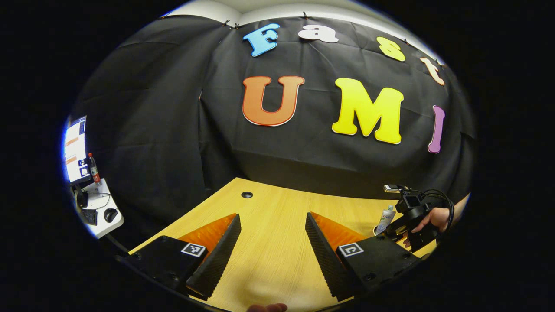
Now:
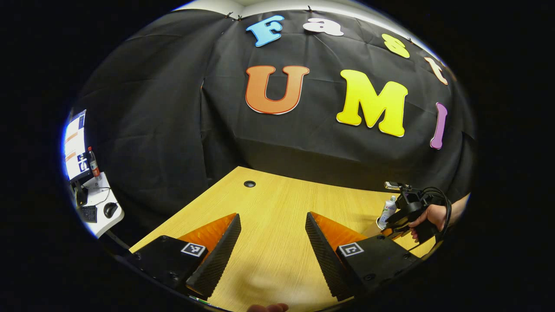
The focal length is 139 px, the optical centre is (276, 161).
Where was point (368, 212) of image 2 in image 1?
[365, 220]
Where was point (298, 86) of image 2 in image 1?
[293, 97]
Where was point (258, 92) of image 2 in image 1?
[255, 104]
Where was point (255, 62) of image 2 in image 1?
[251, 72]
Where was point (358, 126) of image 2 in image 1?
[354, 135]
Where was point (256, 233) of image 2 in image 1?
[252, 243]
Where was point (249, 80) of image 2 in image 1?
[245, 92]
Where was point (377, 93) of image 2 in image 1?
[372, 101]
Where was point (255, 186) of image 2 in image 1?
[252, 196]
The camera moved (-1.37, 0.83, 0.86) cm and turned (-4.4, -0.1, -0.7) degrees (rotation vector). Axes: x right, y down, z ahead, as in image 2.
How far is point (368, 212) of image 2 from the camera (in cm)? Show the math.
Same point in image 1: (365, 220)
Lens distortion: too large to triangulate
Depth by eye ~ 43.4 cm
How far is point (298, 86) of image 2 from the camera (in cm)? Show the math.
Same point in image 1: (293, 97)
Lens distortion: too large to triangulate
Depth by eye ~ 53.0 cm
